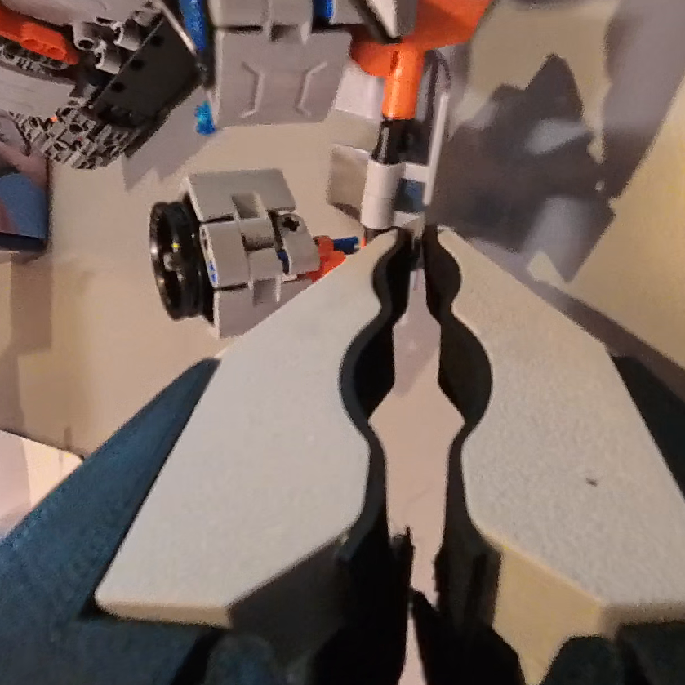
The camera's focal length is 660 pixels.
1. what depth is the white connector at pixel (x=384, y=187) at
I need it in centimeters. Tell me briefly.
Close to 13.0 centimeters.
2. Which is further off, the grey block at pixel (x=269, y=42) or pixel (x=128, y=451)? Tell me briefly.
I'd go with the grey block at pixel (x=269, y=42).
3. How far away from the viewer does pixel (x=237, y=478) sit (centimeters)? Tell me briefly.
About 8.0 centimeters.
4. Does the camera see pixel (x=567, y=204) from a shorter distance than pixel (x=262, y=590)?
nope
5. Give me the range from the camera to pixel (x=162, y=531). I need it in centimeters. Tell me briefly.
About 7.5 centimeters.
6. how far is the grey block at pixel (x=269, y=42) from the white connector at pixel (x=384, y=187) in real life
I need it in centimeters. Tell me briefly.
~3.4 centimeters
